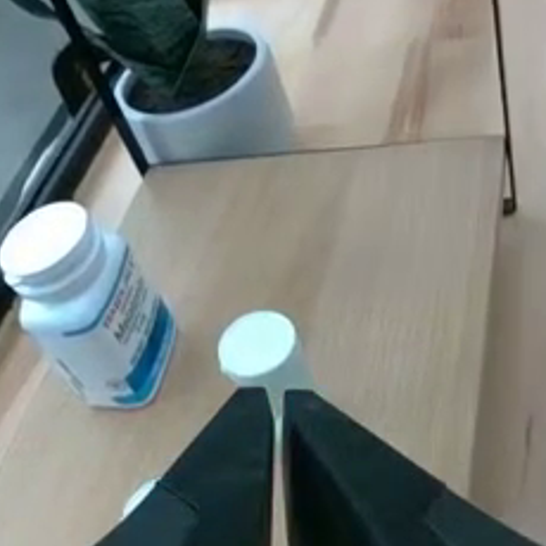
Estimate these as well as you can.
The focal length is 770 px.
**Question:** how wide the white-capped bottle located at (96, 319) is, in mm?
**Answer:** About 50 millimetres

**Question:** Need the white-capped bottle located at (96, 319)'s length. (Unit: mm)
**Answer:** About 94 millimetres

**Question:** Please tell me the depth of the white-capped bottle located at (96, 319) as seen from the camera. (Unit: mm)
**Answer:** About 298 millimetres

